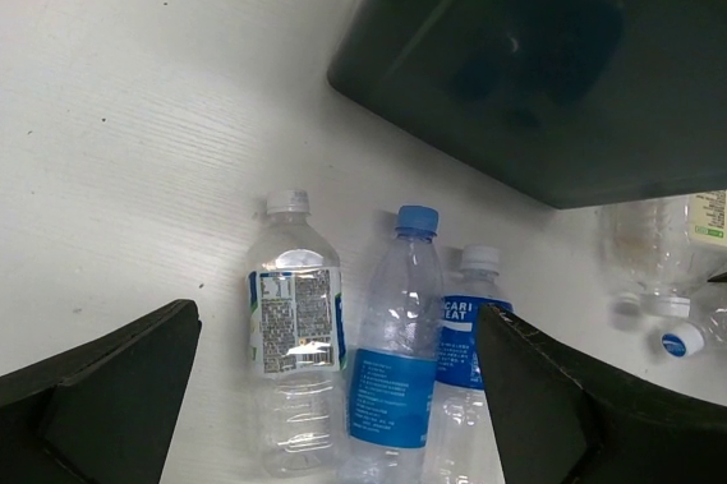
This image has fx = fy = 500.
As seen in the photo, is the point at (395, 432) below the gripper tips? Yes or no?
Yes.
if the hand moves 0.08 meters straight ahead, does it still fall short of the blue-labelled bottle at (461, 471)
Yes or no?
no
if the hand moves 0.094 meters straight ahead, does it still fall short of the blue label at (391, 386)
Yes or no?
no
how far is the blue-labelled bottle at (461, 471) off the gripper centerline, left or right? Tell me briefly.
Close to 0.092 meters right.
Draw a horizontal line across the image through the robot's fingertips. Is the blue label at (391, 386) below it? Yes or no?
Yes.
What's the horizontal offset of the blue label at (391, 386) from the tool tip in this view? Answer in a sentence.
It's 0.033 meters right.
